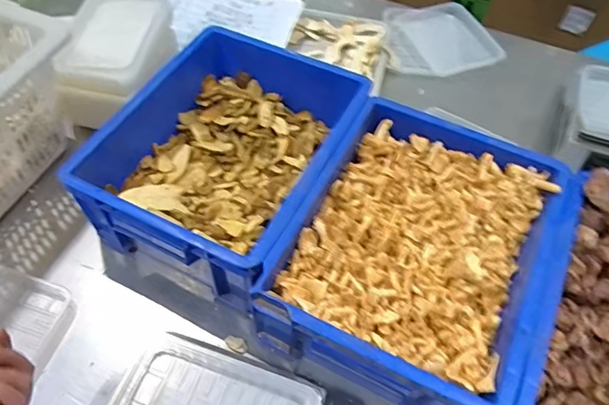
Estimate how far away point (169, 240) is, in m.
0.552
